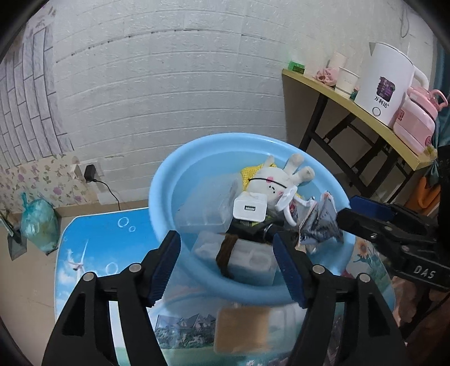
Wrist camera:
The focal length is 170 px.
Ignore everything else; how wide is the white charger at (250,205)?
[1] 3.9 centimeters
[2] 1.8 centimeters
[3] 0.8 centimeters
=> [1] 3.9 centimeters
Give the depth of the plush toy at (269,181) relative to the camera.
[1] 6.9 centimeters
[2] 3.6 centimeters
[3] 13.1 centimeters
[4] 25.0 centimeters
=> [4] 25.0 centimeters
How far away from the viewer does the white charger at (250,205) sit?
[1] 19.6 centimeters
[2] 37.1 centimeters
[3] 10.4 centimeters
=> [1] 19.6 centimeters
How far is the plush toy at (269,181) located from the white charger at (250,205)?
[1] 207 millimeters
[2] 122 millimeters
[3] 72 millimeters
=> [3] 72 millimeters
